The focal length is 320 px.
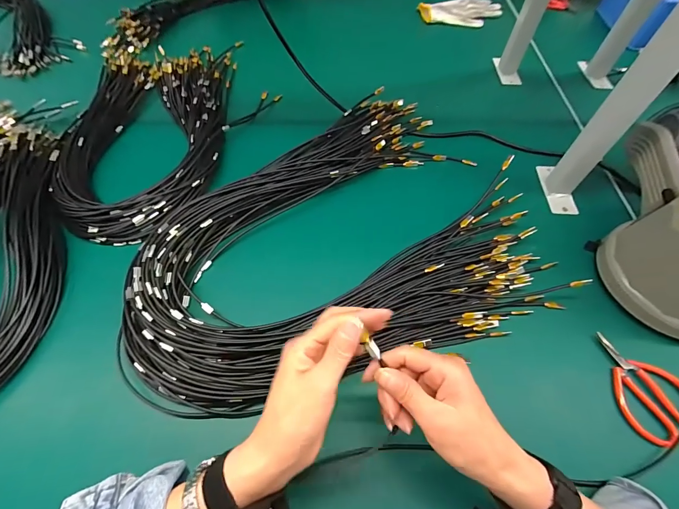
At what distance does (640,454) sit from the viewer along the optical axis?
345 mm

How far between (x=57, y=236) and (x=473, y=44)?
2.914 ft

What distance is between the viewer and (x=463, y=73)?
0.697 m

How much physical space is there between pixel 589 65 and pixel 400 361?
2.623 ft

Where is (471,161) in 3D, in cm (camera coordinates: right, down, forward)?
(22.1, -15.5, 54.3)

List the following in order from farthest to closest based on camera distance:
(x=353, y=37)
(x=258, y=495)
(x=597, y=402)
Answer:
(x=353, y=37) → (x=597, y=402) → (x=258, y=495)

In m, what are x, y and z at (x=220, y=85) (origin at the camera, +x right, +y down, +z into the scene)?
(-0.250, -0.353, 0.678)

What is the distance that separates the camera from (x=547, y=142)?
1.918 feet

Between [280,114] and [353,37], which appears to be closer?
[280,114]

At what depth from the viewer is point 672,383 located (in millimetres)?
354

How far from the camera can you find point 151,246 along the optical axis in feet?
1.327

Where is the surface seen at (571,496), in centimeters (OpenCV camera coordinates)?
(16.1, 16.8, 22.6)

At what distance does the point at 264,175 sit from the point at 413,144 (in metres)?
0.261

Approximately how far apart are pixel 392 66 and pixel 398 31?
0.130 meters

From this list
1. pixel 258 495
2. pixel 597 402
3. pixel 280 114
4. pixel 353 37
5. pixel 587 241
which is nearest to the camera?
pixel 258 495

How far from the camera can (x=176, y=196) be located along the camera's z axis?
1.590 ft

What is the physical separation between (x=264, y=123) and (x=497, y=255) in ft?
1.572

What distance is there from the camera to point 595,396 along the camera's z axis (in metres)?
0.379

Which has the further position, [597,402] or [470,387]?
[597,402]

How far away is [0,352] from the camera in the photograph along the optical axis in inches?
14.94

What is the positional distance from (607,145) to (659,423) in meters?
0.332

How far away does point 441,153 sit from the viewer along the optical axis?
55.4 cm

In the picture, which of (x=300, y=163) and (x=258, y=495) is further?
(x=300, y=163)
